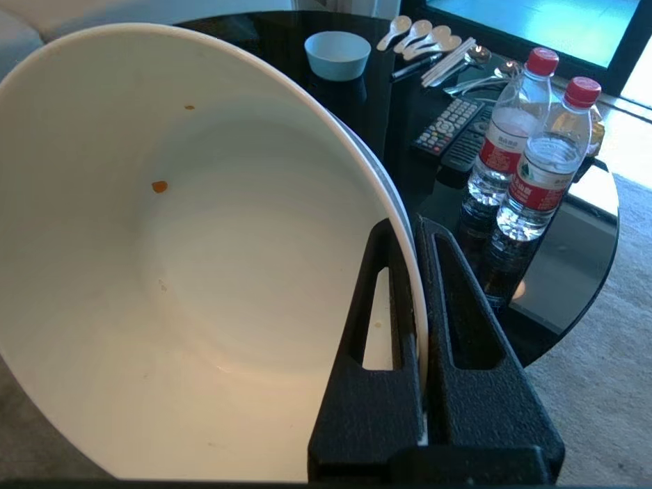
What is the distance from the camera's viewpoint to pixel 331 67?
2.622 feet

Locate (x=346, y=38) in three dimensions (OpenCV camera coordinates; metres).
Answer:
(0.041, -0.396, 0.861)

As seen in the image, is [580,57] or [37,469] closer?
[37,469]

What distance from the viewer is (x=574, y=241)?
56.8 centimetres

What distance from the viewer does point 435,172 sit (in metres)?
0.659

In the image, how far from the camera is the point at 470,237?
573 mm

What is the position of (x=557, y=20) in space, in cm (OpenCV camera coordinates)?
(93.2, -90.6, 170.7)

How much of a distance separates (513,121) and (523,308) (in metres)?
0.223

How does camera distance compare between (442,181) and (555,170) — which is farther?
(442,181)

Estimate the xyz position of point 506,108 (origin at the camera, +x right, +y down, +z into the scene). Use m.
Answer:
(0.217, -0.163, 0.518)

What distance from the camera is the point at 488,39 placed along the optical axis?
1.920m

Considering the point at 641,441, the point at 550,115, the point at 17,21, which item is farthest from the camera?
the point at 17,21

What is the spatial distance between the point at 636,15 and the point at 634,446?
1.447m

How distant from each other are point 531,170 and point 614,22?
1.561 m

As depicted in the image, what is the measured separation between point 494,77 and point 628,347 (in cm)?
67.4

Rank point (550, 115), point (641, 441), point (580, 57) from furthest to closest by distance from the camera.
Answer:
point (580, 57) → point (641, 441) → point (550, 115)

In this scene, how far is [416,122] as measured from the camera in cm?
73.8

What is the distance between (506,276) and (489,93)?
0.422 metres

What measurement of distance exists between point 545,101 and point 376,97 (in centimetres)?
34.8

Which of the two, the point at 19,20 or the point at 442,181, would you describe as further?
the point at 19,20

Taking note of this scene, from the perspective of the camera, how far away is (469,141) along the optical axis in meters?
0.677

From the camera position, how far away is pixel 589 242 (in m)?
0.566

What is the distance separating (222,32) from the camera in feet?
3.099
